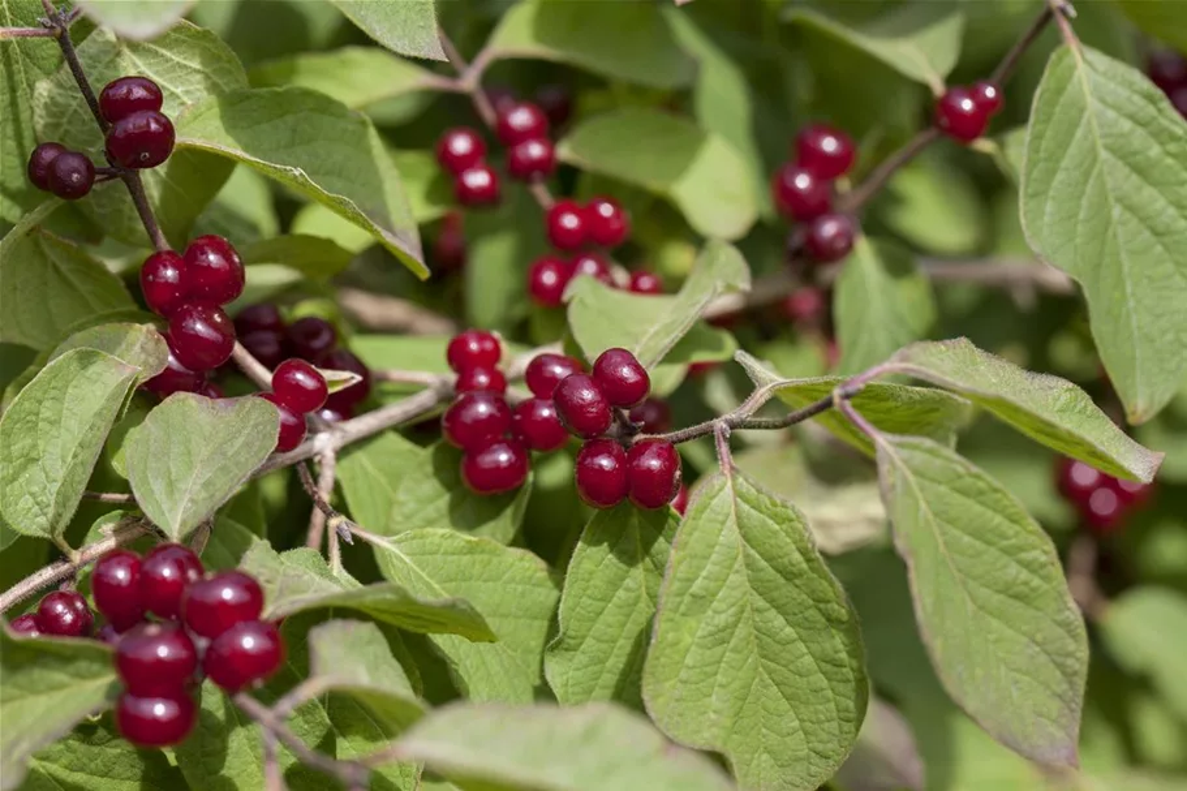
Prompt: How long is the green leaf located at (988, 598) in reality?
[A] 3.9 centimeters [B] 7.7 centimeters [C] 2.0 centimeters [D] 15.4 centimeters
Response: A

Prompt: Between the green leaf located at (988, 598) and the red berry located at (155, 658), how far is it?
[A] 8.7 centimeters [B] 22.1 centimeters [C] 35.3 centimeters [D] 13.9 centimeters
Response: A

